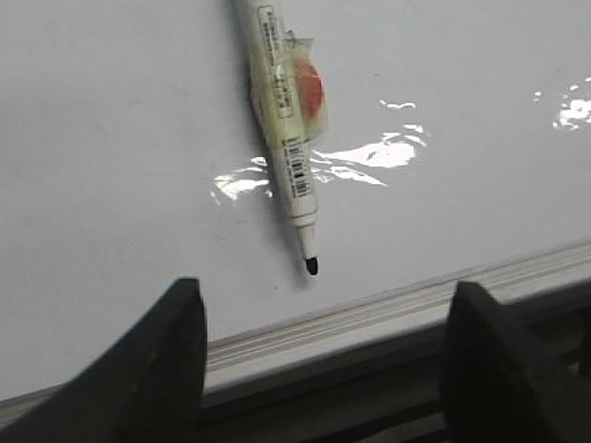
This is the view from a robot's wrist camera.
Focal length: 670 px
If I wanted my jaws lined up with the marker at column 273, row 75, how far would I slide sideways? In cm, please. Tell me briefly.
Roughly 1.8 centimeters left.
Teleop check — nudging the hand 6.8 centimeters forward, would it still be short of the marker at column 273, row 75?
yep
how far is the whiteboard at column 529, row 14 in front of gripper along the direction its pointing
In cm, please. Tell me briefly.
21.5 centimeters from the fingertips.
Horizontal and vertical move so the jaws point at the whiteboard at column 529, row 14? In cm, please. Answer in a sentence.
Adjust 9.8 centimeters right and 1.6 centimeters up.
